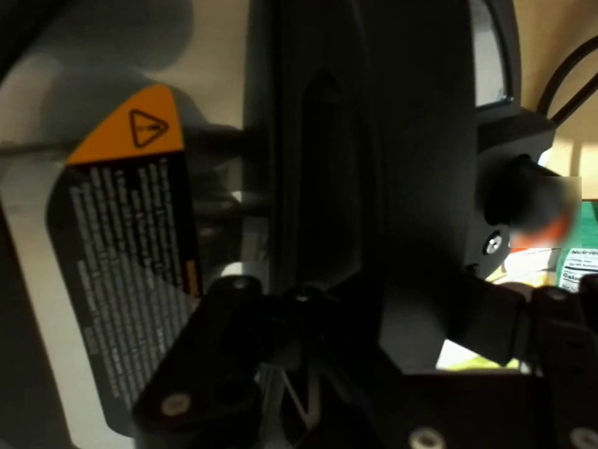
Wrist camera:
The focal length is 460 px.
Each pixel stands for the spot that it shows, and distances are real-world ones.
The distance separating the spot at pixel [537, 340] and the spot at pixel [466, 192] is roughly 4.0 centimetres.
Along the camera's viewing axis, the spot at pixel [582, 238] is 39.3 centimetres out.
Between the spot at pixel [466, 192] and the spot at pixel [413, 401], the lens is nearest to the spot at pixel [413, 401].
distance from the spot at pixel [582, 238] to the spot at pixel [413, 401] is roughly 39.2 centimetres
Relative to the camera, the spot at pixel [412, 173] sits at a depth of 11.2 centimetres.
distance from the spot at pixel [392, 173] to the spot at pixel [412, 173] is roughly 0.5 centimetres
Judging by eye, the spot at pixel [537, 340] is 9.6 centimetres from the camera.
